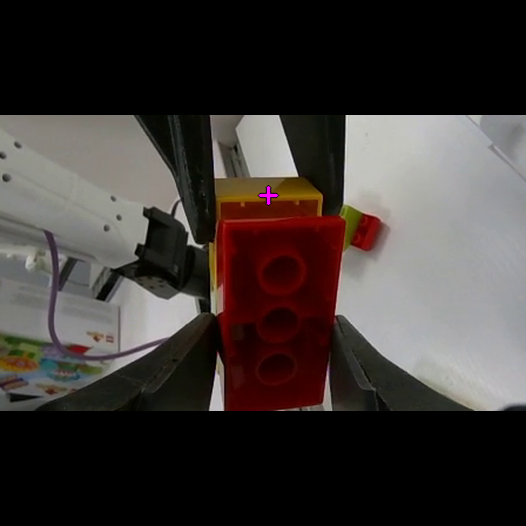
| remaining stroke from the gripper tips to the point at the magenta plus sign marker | 1.8 cm |
